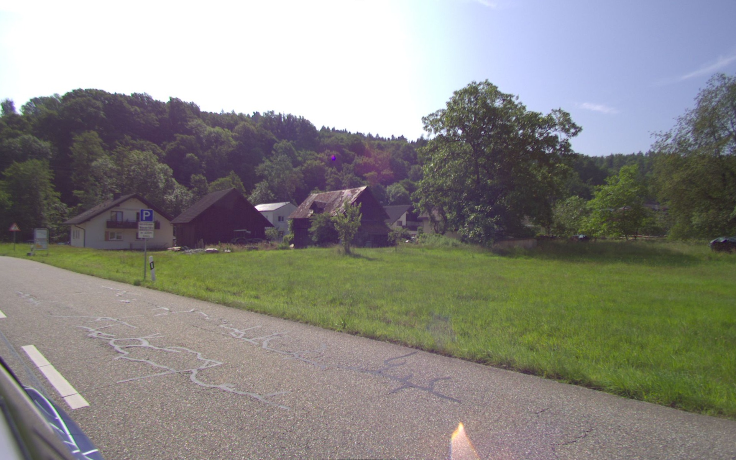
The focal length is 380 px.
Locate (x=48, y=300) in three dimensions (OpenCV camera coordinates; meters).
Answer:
(-9.19, 2.05, 11.19)

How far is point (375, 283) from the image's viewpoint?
47.8 ft

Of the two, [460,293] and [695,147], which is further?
[695,147]

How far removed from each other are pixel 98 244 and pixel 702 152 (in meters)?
67.1

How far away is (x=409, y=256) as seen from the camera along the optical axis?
3058 centimetres

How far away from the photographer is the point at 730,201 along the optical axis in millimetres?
30915

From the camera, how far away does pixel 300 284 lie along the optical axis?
14745mm

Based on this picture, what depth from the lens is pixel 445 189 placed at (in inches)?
1645

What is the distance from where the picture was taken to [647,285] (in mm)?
13715

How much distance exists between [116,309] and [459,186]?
30.9 m

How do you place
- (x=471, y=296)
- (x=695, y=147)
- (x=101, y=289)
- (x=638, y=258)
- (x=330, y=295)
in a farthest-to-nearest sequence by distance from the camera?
(x=695, y=147) → (x=638, y=258) → (x=101, y=289) → (x=330, y=295) → (x=471, y=296)

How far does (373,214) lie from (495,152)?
16.7 metres

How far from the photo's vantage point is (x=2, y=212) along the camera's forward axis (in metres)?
65.2

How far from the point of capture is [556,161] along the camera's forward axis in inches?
1376

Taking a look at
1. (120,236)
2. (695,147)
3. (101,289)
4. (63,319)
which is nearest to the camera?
(63,319)

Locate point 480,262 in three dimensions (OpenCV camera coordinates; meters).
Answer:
(7.86, 2.20, 25.43)

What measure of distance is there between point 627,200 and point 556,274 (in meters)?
25.6

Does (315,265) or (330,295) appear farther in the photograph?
(315,265)

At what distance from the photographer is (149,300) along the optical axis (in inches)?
437

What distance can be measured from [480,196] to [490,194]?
1.94 metres

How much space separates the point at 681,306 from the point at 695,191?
31.0 metres

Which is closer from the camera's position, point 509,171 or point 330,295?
point 330,295

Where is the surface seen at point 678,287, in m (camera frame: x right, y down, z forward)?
(10.81, 1.96, 13.08)
